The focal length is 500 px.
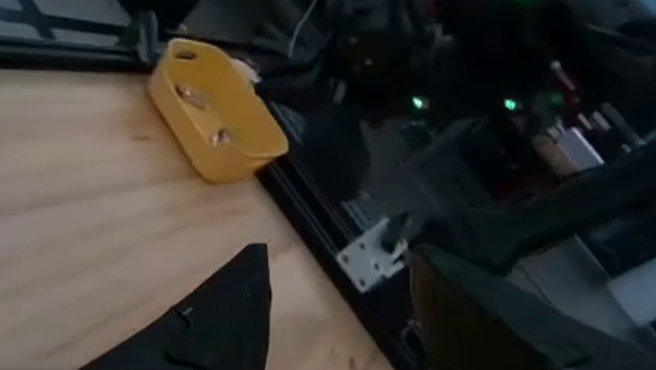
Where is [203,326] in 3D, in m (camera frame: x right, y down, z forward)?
(-0.017, 0.019, 0.068)

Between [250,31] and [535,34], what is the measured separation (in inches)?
118.94

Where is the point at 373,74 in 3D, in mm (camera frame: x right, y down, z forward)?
(29, -72, 327)

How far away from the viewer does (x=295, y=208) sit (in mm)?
564

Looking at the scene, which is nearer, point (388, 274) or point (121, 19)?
point (388, 274)

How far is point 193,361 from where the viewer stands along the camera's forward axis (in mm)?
59

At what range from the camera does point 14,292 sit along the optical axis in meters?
0.29

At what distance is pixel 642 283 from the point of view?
431.1 centimetres

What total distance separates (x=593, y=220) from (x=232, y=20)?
9.461ft

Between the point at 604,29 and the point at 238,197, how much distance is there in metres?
0.35

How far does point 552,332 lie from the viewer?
0.225 ft

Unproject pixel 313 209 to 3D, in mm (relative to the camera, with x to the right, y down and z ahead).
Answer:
(-18, 28, 583)

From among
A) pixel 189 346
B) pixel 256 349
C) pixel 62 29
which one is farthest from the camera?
pixel 62 29

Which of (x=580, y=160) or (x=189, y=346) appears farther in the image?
(x=580, y=160)

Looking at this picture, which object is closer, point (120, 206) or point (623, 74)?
point (623, 74)

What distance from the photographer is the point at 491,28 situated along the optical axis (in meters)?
0.28

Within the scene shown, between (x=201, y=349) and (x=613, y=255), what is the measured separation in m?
5.18

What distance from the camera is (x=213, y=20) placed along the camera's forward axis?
282.2 cm

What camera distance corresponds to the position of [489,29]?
0.28 m

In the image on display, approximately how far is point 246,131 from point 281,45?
8.976 feet

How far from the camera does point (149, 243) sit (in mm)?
391

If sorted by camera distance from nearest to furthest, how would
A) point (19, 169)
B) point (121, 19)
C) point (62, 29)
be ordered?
point (19, 169) → point (62, 29) → point (121, 19)
